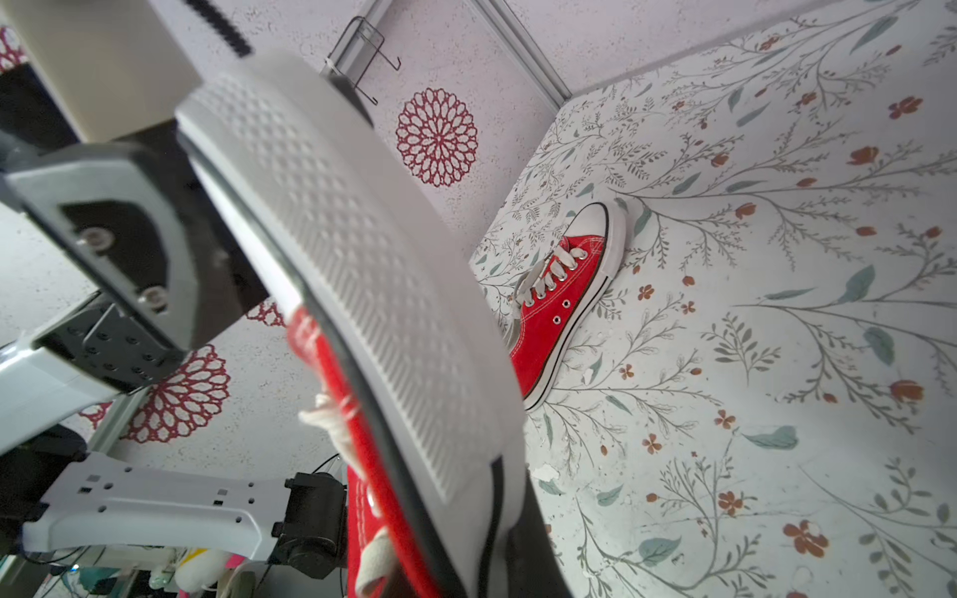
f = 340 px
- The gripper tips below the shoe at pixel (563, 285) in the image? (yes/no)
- yes
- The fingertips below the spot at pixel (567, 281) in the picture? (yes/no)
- yes
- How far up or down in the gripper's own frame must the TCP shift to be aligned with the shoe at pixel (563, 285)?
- down 67 millimetres
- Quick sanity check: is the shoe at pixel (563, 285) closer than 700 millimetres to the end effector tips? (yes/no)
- yes
